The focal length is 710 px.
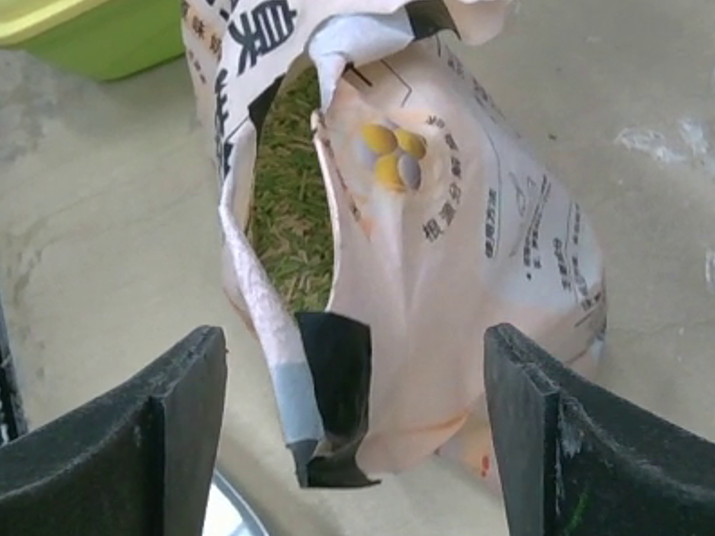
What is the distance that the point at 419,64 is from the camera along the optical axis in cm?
19.7

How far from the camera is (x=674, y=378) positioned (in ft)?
0.954

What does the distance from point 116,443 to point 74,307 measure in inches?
15.40

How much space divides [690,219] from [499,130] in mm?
148

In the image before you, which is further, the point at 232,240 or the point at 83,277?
the point at 83,277

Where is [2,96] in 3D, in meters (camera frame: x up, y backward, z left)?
(0.141, -0.576, 0.291)

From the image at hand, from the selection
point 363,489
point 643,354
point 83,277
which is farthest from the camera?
point 83,277

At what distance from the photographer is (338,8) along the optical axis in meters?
0.190

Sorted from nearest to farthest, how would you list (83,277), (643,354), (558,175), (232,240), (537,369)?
(537,369)
(232,240)
(643,354)
(558,175)
(83,277)

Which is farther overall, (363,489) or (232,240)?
(363,489)

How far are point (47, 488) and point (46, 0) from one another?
1.422ft

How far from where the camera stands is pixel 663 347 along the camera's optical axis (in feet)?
0.974

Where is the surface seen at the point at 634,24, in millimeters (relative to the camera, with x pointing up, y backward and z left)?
(126, -363, -143)

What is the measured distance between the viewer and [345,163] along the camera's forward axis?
6.86 inches

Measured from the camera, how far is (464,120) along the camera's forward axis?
0.195 meters

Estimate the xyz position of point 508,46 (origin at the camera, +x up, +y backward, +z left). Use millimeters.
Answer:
(123, -390, -83)

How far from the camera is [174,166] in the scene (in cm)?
46.0

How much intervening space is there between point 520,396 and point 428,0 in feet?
0.367

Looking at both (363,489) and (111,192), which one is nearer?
(363,489)

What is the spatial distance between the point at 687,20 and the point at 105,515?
14.47 inches

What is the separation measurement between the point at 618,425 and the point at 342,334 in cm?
7.9

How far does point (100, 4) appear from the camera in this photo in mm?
423

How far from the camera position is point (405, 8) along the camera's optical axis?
0.182 meters
